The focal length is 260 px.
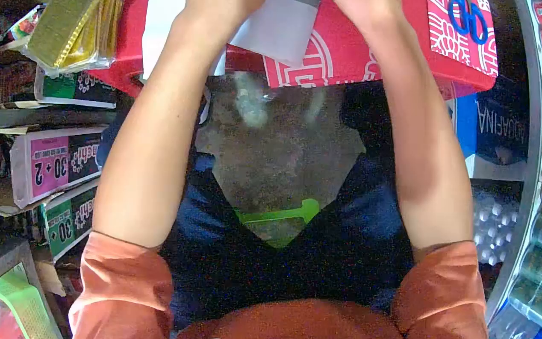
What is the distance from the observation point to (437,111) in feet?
0.662

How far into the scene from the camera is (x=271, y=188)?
2.495 feet

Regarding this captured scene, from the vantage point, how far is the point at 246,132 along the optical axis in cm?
74.5

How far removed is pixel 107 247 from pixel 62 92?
0.316 m

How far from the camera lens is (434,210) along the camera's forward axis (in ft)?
0.732

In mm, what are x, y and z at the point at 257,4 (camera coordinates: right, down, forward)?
(-9, -143, 195)

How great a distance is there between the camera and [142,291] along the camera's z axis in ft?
0.581

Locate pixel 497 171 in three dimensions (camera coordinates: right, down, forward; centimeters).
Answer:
(54.7, 0.6, 45.7)

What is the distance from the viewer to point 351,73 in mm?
266

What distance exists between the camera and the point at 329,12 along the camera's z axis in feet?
0.831

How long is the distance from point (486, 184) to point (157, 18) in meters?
0.705

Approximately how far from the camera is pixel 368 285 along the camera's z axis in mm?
329

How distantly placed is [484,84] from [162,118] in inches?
17.17

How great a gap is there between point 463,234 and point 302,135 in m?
0.571

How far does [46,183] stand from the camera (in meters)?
0.313

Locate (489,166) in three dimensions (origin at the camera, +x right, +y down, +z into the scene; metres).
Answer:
(0.510, -0.007, 0.454)
